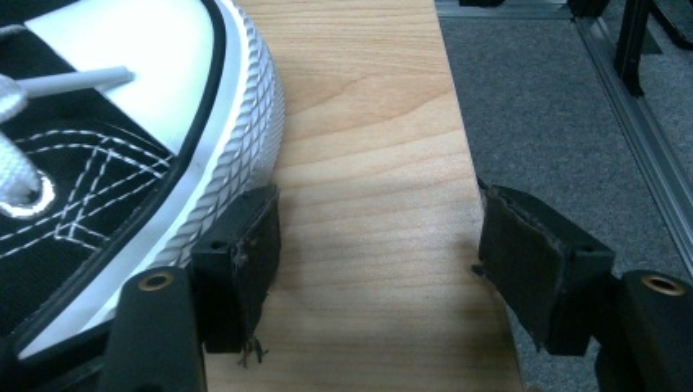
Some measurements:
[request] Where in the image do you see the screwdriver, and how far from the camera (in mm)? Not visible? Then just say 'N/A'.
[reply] N/A
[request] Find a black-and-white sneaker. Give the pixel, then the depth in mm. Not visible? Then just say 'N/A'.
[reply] column 123, row 164, 85 millimeters
